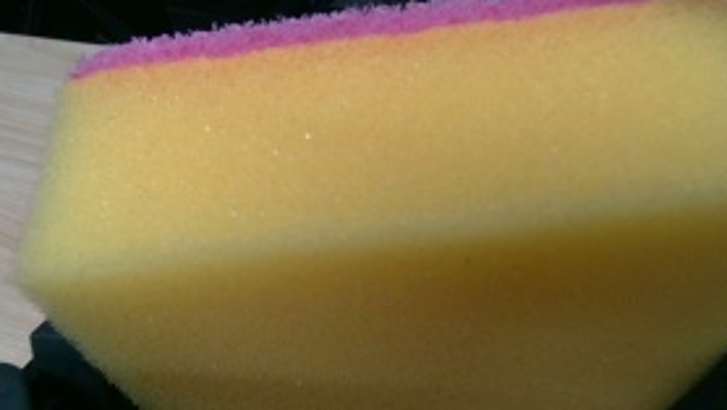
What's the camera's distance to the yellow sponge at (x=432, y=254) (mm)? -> 40 millimeters
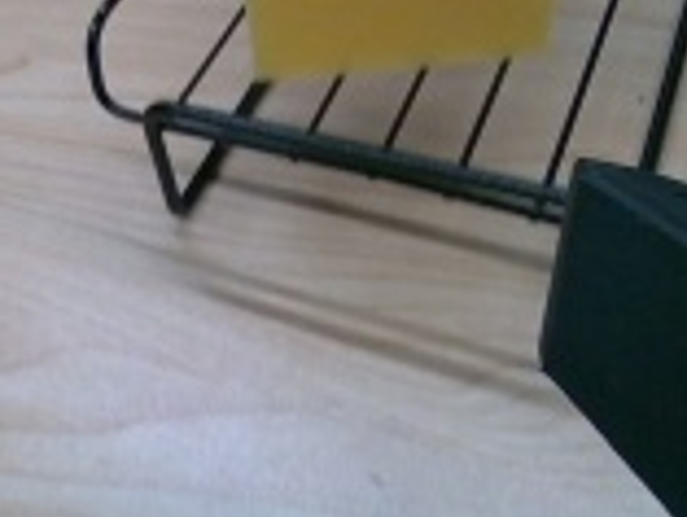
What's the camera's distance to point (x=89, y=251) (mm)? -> 252 millimeters
